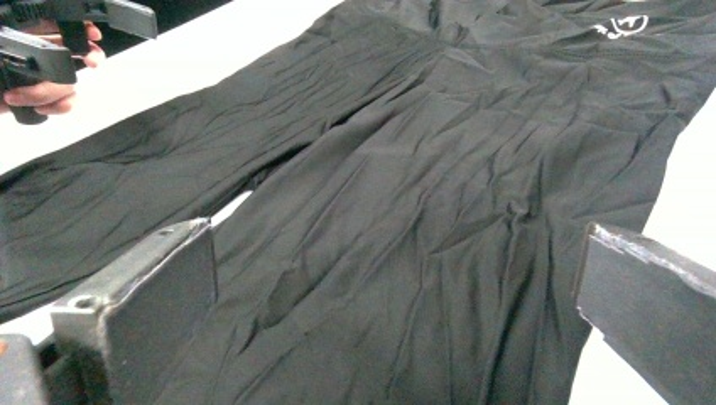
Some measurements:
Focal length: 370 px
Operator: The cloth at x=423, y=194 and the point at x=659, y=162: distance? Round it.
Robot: ~12 centimeters
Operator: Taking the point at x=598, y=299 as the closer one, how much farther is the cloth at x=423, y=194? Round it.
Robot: ~12 centimeters
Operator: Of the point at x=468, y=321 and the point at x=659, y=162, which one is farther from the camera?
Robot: the point at x=659, y=162
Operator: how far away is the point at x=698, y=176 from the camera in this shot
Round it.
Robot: ~18 centimeters
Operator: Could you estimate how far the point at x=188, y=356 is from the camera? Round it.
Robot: ~17 centimeters
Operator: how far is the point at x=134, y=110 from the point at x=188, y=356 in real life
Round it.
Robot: ~29 centimeters
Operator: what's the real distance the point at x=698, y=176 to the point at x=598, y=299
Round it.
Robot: ~15 centimeters
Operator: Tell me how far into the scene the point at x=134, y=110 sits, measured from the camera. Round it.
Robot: ~36 centimeters
